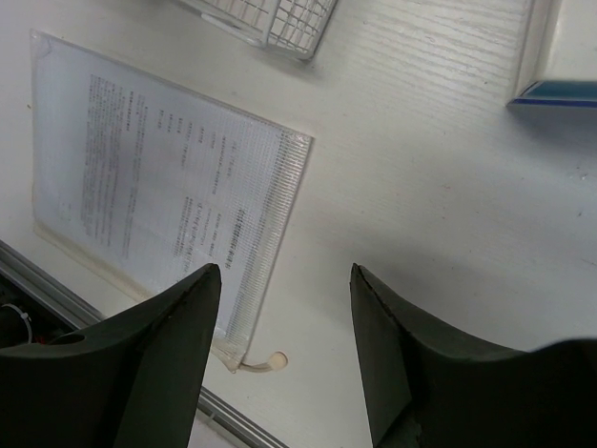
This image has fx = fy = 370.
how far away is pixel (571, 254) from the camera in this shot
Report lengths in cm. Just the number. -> 23
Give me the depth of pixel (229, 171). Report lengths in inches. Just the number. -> 13
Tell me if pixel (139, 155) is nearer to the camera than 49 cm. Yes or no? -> yes
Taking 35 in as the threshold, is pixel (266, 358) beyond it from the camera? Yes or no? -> no
